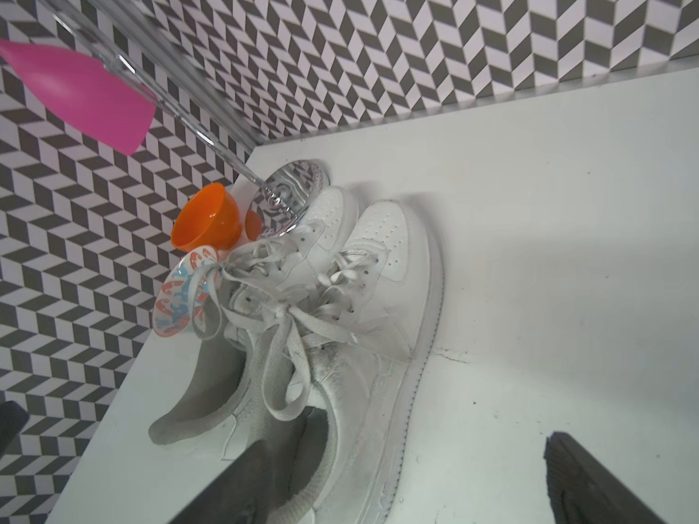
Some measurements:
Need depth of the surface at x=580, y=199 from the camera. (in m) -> 0.257
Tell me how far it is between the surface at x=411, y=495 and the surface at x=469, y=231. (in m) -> 0.218
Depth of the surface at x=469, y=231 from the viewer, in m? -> 0.299
